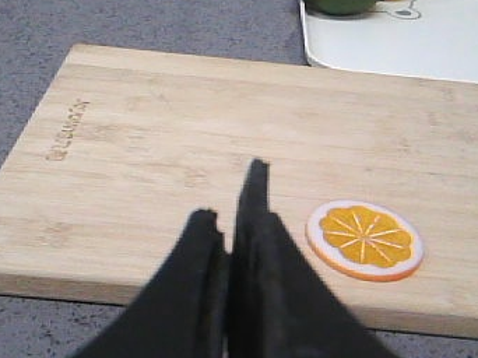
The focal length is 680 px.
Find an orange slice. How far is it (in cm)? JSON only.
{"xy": [359, 237], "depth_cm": 34.5}
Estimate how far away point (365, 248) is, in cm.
33.7
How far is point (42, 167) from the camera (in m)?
0.378
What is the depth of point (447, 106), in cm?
48.4
